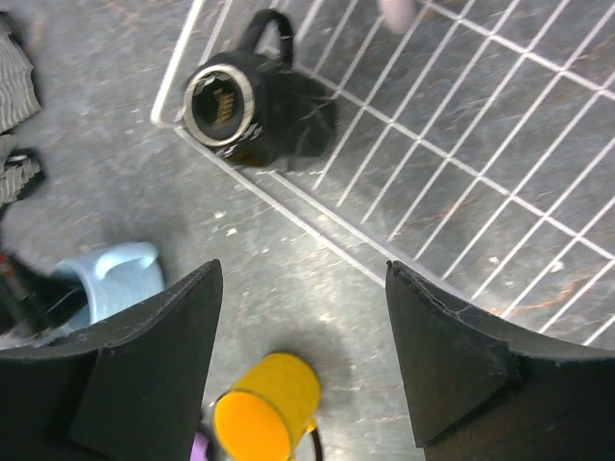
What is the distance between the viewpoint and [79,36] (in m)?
0.463

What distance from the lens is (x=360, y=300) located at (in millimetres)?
380

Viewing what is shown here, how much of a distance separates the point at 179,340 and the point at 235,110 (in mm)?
157

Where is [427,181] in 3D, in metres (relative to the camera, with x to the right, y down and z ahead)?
(0.108, -0.046, 0.337)

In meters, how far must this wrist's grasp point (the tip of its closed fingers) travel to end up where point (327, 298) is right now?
0.251

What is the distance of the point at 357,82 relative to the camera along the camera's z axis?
34.5 cm

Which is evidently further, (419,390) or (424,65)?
(424,65)

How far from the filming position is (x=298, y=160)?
0.287m

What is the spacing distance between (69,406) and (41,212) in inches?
23.99

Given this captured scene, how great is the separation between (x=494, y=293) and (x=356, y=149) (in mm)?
180

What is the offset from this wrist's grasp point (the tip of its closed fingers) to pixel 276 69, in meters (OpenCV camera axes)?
(-0.018, -0.118, 0.085)

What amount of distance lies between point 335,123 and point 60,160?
41.2 cm

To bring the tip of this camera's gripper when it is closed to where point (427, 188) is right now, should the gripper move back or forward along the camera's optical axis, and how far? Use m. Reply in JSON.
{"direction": "forward", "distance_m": 0.188}

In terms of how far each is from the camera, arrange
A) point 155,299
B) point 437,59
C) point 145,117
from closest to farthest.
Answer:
point 155,299 < point 437,59 < point 145,117

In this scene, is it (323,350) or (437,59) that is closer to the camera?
(437,59)

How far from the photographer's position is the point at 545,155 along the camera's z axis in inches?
11.76

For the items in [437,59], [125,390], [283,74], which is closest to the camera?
[125,390]

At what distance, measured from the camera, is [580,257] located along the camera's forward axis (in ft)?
0.988

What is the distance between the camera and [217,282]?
0.141 m

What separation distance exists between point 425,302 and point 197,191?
1.226ft

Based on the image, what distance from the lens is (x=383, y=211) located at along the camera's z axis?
356mm

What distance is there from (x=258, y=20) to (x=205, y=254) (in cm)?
26.7

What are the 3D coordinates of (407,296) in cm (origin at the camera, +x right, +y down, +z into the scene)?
(3.2, 2.1, 11.9)

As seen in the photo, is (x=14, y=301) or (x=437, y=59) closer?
(x=437, y=59)

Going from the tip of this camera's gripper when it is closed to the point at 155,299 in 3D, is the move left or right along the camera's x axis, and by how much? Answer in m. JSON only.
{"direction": "left", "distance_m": 0.040}

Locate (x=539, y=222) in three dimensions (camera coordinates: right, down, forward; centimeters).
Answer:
(19.2, -0.8, 30.8)

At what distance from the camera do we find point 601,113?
11.06 inches
